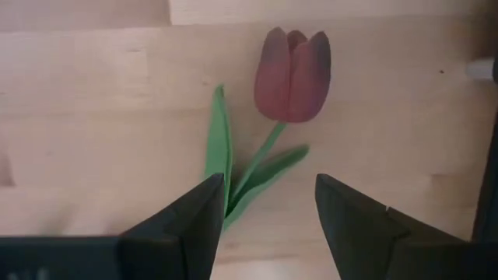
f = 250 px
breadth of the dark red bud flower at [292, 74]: 3.6 cm
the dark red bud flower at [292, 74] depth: 11.8 cm
